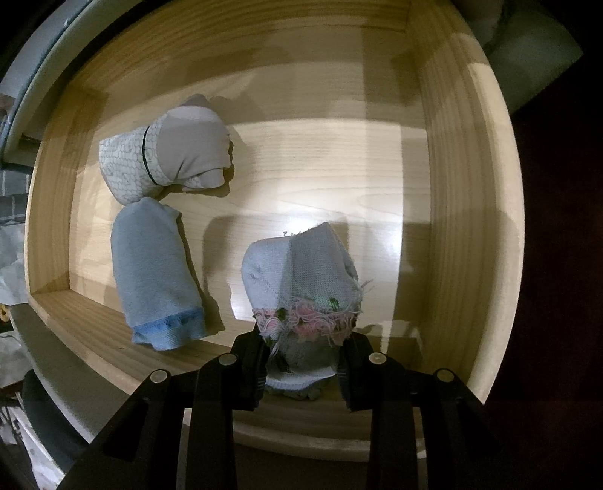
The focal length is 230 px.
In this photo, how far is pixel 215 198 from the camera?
0.484 feet

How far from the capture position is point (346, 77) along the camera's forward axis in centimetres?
12.8

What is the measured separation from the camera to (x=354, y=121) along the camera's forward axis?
0.129 metres

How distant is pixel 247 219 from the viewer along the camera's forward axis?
0.468 feet

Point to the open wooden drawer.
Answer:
[445,189]

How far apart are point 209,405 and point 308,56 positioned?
0.212 m

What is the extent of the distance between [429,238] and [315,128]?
9.8 centimetres

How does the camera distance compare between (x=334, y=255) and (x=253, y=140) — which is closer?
(x=334, y=255)

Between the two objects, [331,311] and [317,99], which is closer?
[331,311]

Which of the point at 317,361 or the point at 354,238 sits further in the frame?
the point at 354,238

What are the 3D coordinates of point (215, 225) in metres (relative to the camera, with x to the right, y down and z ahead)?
(-0.056, -0.018, 0.148)

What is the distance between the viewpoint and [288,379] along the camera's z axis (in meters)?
0.087

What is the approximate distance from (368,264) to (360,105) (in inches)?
4.07

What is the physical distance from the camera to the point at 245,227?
14.3cm

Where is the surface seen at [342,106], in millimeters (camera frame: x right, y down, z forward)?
(29, -96, 130)

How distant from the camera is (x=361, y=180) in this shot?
0.423ft

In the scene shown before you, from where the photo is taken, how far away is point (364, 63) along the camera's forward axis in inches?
4.92

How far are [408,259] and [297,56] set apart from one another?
0.170 metres
